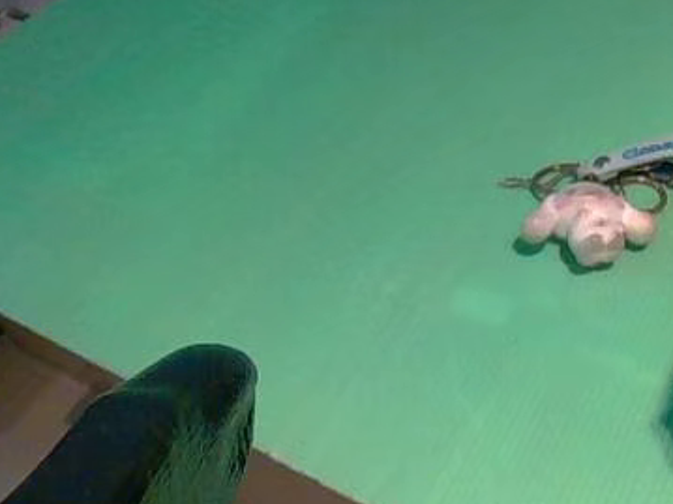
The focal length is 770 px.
pixel [591, 190] depth from viewpoint ... 12.1 inches
camera range to pixel [248, 87] ... 16.6 inches
pixel [74, 235] camera range ... 14.6 inches
camera range to pixel [340, 439] ... 10.8 inches
depth reading for pixel [542, 441] ... 10.1 inches
pixel [282, 223] z distance from camera ... 13.8 inches
distance from pixel [542, 441] to pixel [254, 132] ... 8.6 inches
lens-to-pixel [254, 132] distance ... 15.6 inches
